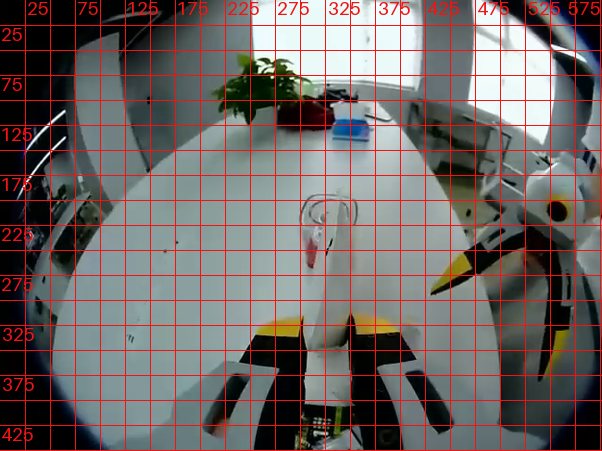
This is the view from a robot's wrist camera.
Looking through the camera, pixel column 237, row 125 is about 93.0 centimeters away.
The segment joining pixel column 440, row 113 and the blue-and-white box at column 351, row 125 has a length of 158.4 centimeters.
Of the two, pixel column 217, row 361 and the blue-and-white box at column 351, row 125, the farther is the blue-and-white box at column 351, row 125.
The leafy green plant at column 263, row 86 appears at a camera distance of 57.0 centimeters.
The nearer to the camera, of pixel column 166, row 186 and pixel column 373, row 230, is pixel column 373, row 230.
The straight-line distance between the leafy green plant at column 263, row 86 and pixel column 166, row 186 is 49.8 centimeters.
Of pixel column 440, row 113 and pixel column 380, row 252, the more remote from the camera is pixel column 440, row 113.
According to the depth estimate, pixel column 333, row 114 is 69.3 centimeters from the camera.
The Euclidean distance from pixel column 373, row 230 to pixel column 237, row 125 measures 100.7 centimeters.
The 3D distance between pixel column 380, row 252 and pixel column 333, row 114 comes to 63.2 centimeters.
